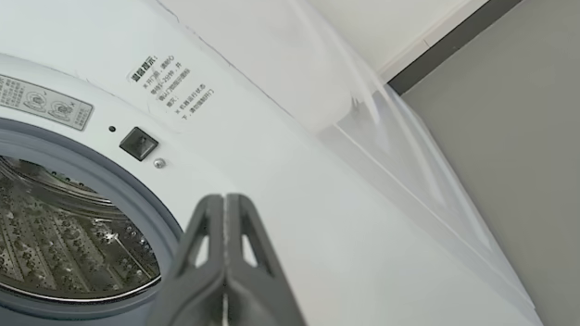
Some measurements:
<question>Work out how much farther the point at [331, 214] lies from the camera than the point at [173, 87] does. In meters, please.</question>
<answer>The point at [331, 214] sits 0.077 m further back.</answer>
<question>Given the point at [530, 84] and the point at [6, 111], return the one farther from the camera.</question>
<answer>The point at [530, 84] is the more distant one.</answer>
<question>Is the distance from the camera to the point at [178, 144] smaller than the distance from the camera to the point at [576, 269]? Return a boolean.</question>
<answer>True</answer>
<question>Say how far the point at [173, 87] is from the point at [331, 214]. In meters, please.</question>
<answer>Around 0.158 m, point to point.</answer>
